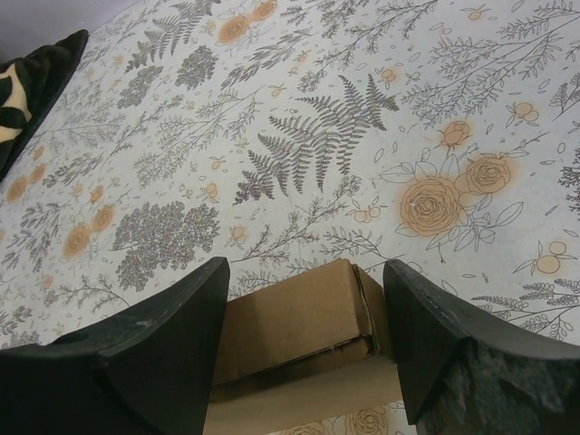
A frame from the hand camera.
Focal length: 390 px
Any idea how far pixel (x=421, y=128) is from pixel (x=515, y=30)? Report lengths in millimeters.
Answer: 99 mm
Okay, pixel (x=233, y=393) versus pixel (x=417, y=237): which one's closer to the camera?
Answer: pixel (x=233, y=393)
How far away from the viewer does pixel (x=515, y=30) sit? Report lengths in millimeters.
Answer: 278 mm
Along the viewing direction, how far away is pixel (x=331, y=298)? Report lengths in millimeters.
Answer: 126 mm
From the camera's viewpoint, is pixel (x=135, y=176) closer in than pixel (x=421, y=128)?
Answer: no
